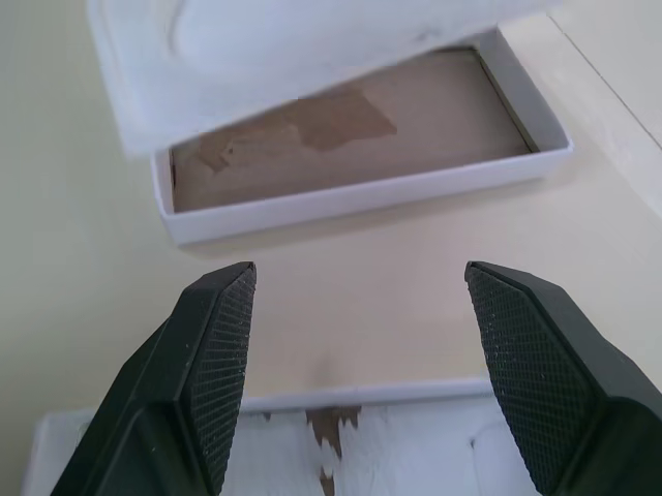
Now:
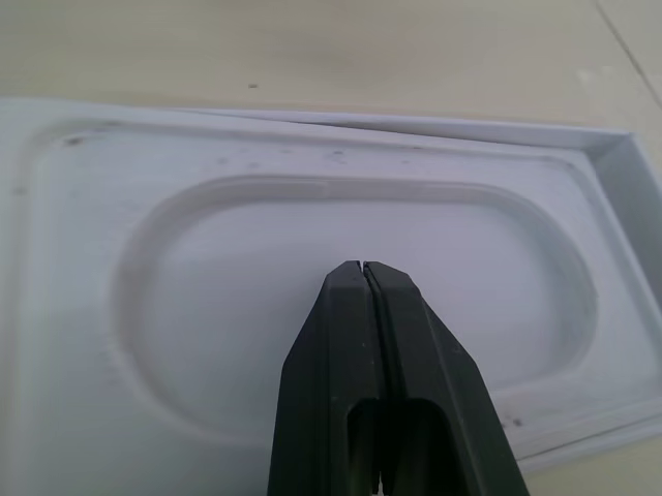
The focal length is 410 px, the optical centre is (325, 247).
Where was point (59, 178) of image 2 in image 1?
[121, 95]
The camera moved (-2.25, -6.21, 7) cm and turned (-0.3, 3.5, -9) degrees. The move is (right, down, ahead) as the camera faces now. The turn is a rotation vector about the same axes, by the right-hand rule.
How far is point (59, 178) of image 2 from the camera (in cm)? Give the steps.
In image 1: (121, 95)
Lens distortion: small
With the camera's turn undone = (121, 95) rotated by (0.3, -3.5, 9) degrees = (116, 55)
Parallax in y = 55 - 178 = -123 px
Pixels from centre = 55 - 247 = -192 px
Depth = (focal length × move down - pixels from centre × move ahead) / parallax = (410 × (-6.21) - (-192) × 7) / (-123) = (-2546.1 - (-1344)) / (-123) = -1202.1 / (-123) = 9.8 cm
